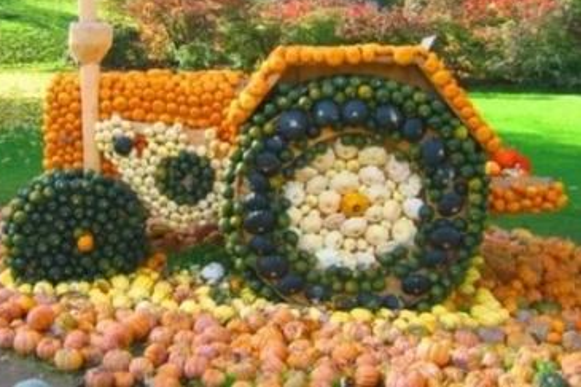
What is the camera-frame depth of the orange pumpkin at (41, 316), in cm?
484.4
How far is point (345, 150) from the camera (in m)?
5.297
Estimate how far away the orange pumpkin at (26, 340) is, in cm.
466.4
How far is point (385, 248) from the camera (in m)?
5.301
